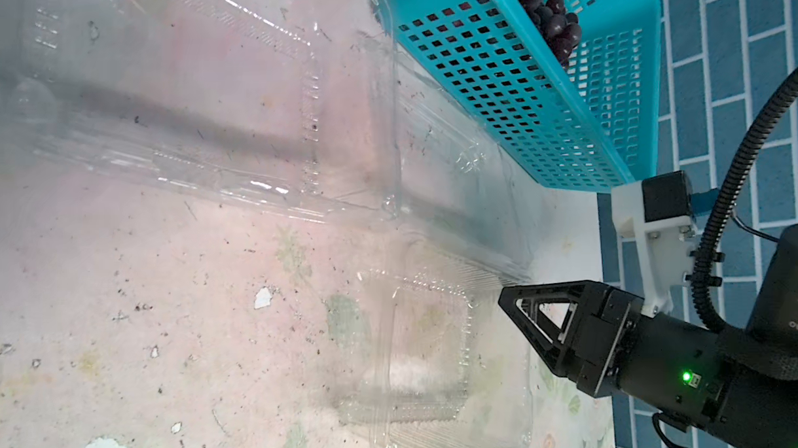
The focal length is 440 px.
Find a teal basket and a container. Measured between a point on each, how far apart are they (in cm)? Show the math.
Teal basket: at (572, 121), depth ≈ 33.7 cm
Container: at (205, 59), depth ≈ 22.6 cm
Gap across the image ≈ 23.3 cm
Depth gap = 33.7 - 22.6 = 11.1 cm
Distance = √(gap across the image² + depth gap²) = √(23.3² + 11.1²) = 25.8 cm
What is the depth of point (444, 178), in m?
0.365
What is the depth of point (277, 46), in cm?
25.6
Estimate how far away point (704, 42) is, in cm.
58.3
